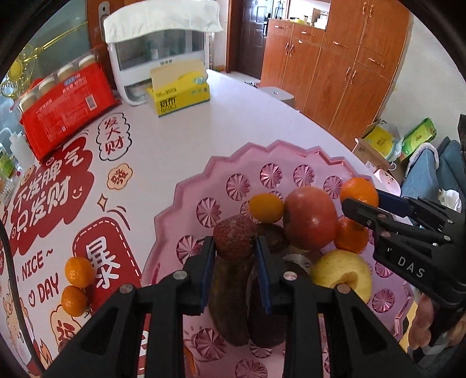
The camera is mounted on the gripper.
Could a parallel gripper set to 1 cm close around the rough dark red fruit @ column 233, row 234? Yes or no? -> No.
When you look at this photo, can you tell me which of the two, the rough dark red fruit @ column 233, row 234 or the yellow tissue box @ column 188, row 91, is positioned farther away from the camera that took it? -> I think the yellow tissue box.
